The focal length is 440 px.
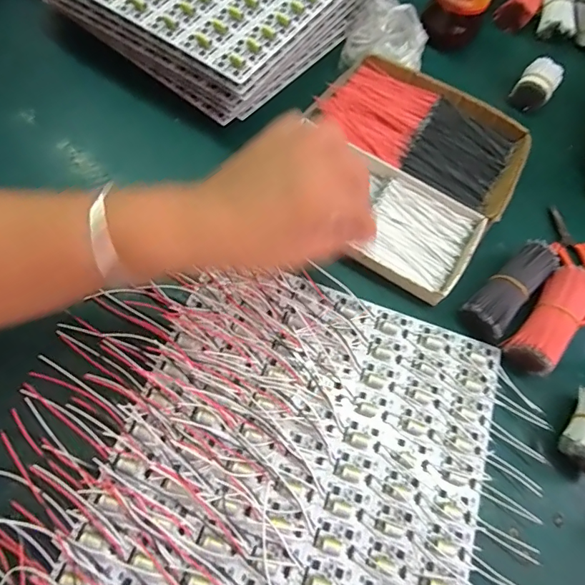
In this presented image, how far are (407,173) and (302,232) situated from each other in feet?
0.61

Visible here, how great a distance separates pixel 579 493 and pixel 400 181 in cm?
27.5

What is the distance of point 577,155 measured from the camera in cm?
43.1

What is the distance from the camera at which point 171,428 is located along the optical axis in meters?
0.30

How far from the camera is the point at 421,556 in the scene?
0.932 feet

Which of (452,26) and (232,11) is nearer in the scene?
(232,11)

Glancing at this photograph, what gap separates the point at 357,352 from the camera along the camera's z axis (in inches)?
13.26

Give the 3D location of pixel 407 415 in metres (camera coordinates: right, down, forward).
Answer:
(0.083, 0.089, 0.318)

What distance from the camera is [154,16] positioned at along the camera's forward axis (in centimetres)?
37.4

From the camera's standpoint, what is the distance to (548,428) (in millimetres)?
318

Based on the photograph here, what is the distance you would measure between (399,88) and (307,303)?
0.24 meters

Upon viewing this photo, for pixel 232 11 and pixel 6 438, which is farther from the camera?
pixel 232 11

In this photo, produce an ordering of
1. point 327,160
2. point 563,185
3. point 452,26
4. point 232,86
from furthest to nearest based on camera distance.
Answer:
1. point 452,26
2. point 563,185
3. point 232,86
4. point 327,160

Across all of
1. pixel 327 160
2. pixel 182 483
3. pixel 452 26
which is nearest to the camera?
pixel 327 160

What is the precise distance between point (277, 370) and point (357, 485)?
0.10m

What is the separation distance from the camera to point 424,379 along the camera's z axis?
332 mm

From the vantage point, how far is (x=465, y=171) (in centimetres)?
40.7

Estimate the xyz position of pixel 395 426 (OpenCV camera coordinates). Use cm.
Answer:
(7.4, 9.6, 31.6)

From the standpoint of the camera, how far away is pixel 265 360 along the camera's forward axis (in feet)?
1.07

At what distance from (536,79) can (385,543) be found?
44.4cm

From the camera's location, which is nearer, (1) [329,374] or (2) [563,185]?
(1) [329,374]

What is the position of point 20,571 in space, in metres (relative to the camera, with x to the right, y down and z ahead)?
(-0.155, 0.160, 0.252)

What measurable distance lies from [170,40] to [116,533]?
1.219 feet
